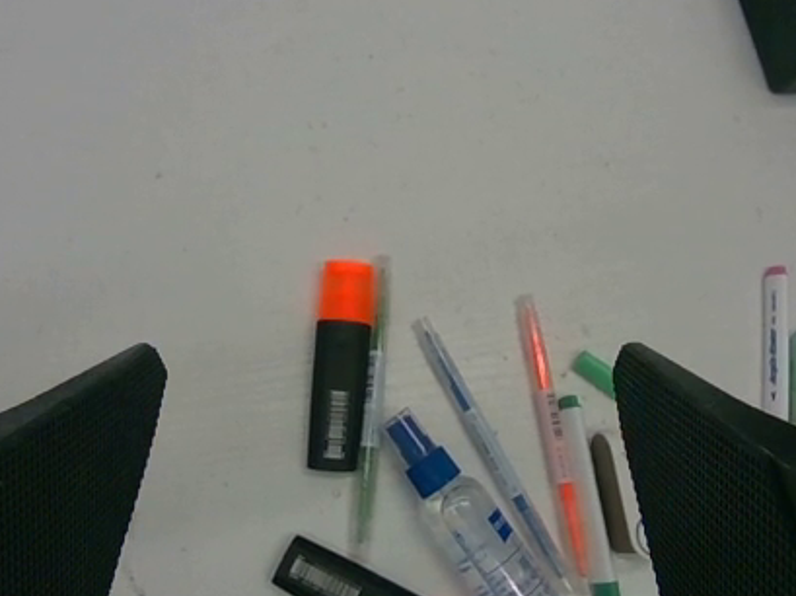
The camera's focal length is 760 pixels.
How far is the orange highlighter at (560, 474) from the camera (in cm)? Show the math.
Actual span ≈ 14.4 cm
Endpoints: (522, 296), (583, 576)
Apparent span = sqrt((583 - 522)^2 + (576 - 296)^2) = 287 px
Depth = focal length * actual span / apparent span = 760 * 14.4 / 287 = 38.1 cm
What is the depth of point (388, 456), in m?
0.372
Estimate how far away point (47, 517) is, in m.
0.105
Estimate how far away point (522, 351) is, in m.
0.402
